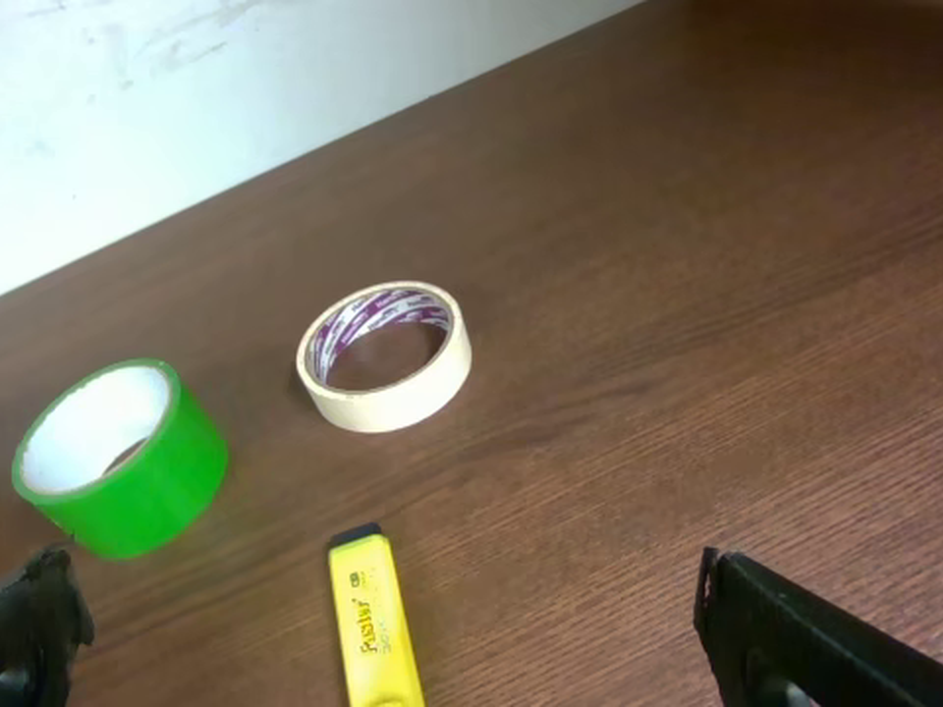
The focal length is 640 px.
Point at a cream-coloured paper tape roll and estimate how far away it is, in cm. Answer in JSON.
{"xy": [386, 409], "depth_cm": 31.1}
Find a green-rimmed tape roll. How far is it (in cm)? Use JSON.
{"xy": [136, 482], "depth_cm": 28.4}
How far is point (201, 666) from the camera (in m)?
0.256
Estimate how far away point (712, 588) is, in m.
0.094
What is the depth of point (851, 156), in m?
0.370
